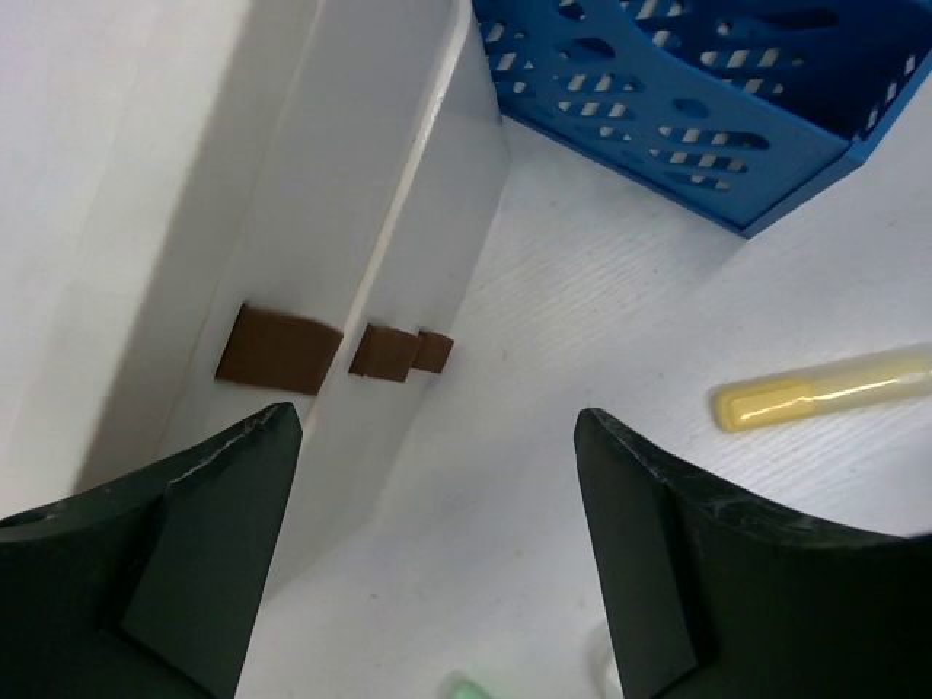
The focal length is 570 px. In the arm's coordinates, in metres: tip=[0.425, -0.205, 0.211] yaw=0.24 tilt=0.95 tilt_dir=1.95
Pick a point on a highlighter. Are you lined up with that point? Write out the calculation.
Highlighter: pixel (894, 374)
Going straight down, the gripper lands at: (510, 400)
Offset right in the image ≈ 0.196 m
Offset up in the image ≈ 0.014 m
Image right, in the arm's axes = (cos(yaw), sin(yaw)) = (cos(0.24), sin(0.24)) = (0.971, 0.238)
Image up, in the arm's axes = (-sin(yaw), cos(yaw)) = (-0.238, 0.971)
Move = offset right × image right + offset up × image up = 0.196 × (0.971, 0.238) + 0.014 × (-0.238, 0.971) = (0.187, 0.060) m
New position = tip + move = (0.425, -0.205) + (0.187, 0.060) = (0.612, -0.145) m
Distance to move = √(0.187² + 0.060²) = 0.196 m
Lined up (within 0.02 m)? 0.196 ≥ 0.02, so no
